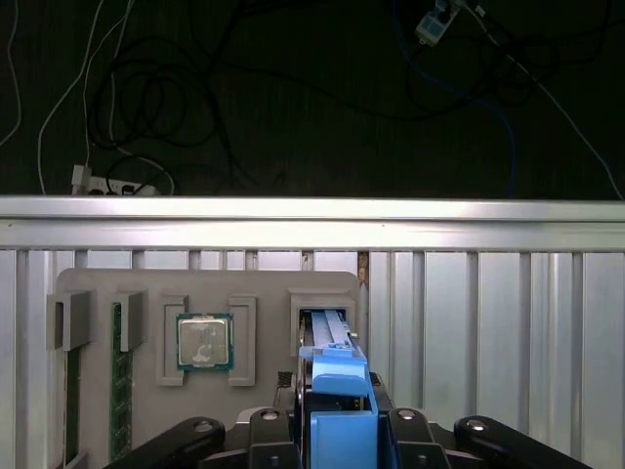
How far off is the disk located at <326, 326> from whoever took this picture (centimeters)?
19.2 centimeters

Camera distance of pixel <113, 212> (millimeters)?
267 millimeters

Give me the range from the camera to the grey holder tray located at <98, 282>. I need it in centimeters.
25.9 centimeters

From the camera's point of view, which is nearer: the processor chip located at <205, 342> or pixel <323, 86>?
The processor chip located at <205, 342>

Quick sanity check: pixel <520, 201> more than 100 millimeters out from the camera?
Yes

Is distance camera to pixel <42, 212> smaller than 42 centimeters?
Yes

